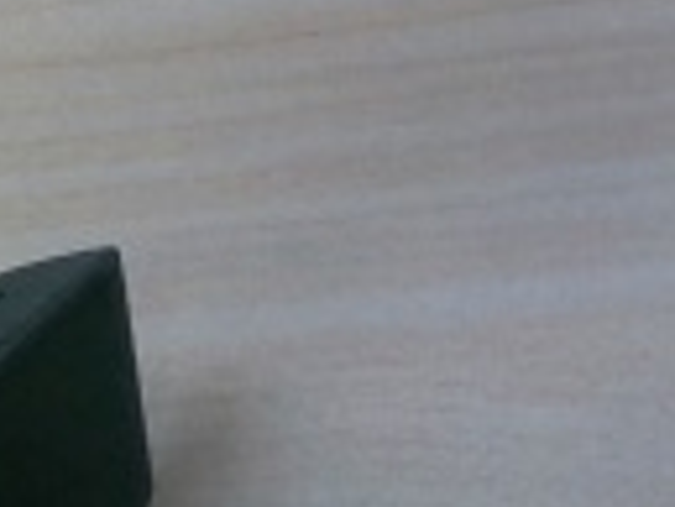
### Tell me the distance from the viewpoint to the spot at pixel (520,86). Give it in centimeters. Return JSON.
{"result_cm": 11.2}

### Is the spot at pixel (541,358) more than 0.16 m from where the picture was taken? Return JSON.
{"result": false}

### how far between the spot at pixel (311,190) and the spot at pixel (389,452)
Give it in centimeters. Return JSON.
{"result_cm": 2.7}

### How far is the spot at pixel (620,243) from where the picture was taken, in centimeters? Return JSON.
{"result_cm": 10.3}

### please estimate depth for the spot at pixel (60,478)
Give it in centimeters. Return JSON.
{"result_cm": 7.8}

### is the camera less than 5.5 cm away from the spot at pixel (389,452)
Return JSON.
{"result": false}

